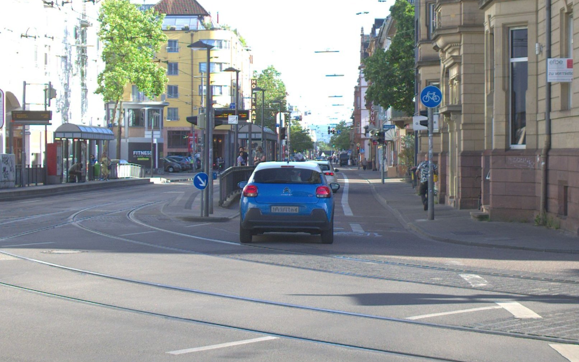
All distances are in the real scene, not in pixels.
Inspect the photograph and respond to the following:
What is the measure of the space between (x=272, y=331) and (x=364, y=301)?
2501 mm

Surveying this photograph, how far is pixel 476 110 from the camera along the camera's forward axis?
37409mm

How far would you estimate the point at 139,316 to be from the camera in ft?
41.8

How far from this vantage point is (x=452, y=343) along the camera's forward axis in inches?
434

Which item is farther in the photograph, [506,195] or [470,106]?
[470,106]

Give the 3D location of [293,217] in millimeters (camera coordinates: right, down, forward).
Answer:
(73, 635, 21287)

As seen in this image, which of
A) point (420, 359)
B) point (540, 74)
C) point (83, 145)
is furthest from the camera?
point (83, 145)

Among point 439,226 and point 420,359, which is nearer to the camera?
point 420,359

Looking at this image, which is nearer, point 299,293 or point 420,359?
point 420,359

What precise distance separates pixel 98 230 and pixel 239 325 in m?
13.0

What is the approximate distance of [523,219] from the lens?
93.9 ft

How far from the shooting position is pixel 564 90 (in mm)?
27310

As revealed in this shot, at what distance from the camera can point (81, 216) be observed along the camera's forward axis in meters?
29.6

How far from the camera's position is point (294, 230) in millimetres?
21634

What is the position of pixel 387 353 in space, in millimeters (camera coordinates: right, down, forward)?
(851, 1477, 10639)

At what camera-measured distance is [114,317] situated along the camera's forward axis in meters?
12.7

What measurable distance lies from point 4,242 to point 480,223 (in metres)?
11.4

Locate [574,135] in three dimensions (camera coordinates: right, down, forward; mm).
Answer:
(6097, -972, 26282)

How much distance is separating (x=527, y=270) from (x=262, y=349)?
7619 mm

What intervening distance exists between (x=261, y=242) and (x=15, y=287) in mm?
7313

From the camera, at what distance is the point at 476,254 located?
2056 centimetres

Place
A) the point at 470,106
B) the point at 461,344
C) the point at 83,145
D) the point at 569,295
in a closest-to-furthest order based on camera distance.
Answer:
the point at 461,344 → the point at 569,295 → the point at 470,106 → the point at 83,145

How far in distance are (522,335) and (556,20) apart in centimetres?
1759
